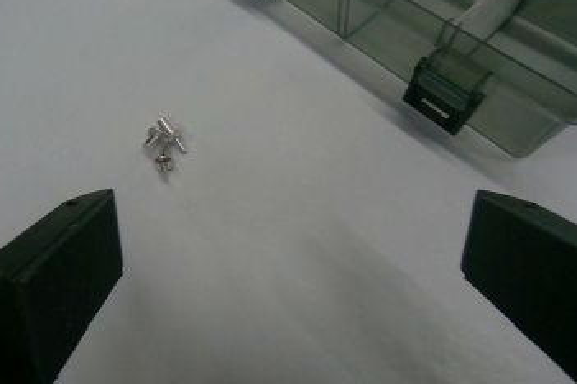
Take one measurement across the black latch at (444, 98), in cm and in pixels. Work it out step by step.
Actual span ~ 2.6 cm
Opposite edges: (412, 78), (470, 115)
Span in the image = sqrt((470 - 412)**2 + (115 - 78)**2) = 69 px
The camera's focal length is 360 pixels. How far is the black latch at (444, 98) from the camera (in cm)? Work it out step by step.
Depth = focal length * actual span / span in the image = 360 * 2.6 / 69 = 13.6 cm
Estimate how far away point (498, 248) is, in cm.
8.2
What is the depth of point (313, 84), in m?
0.171
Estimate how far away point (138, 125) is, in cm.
17.7
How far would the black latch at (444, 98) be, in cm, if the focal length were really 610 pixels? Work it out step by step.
Depth = focal length * actual span / span in the image = 610 * 2.6 / 69 = 23.0 cm
